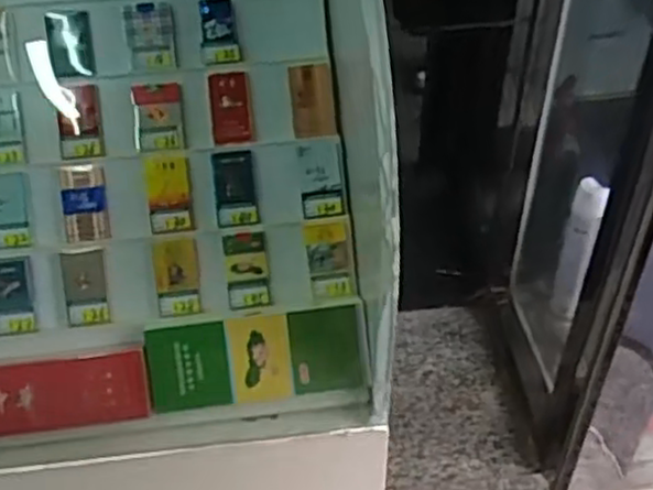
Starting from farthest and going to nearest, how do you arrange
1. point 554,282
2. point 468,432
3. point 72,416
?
point 554,282 > point 468,432 > point 72,416

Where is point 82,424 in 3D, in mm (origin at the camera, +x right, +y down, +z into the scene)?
(-308, 226, 1001)

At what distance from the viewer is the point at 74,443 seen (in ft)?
3.419

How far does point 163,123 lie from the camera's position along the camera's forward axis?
42.92 inches

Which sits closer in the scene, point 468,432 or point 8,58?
point 8,58

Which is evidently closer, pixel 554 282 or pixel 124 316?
pixel 124 316

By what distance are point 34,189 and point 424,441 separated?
892 millimetres

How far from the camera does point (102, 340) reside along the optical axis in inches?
41.20

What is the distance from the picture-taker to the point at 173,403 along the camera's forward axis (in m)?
1.036

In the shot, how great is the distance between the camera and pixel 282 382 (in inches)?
41.39

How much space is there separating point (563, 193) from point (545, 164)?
8.5 centimetres

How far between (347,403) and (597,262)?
1.769 ft

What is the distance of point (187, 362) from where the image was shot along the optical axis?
1.032 m

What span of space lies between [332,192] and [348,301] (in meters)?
0.150

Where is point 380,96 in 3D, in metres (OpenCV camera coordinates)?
(0.057, -0.158, 0.858)

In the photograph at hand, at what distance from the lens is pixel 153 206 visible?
1071 mm

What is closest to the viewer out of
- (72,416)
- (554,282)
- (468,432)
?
(72,416)

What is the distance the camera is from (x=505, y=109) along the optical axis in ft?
7.088

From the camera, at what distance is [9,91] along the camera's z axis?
1.079 metres

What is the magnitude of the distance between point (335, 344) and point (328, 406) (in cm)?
8.8

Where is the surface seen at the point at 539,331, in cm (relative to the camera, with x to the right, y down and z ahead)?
(46.5, 19.1, 177.0)

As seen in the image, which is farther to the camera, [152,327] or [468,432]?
[468,432]

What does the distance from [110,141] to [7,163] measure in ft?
0.461
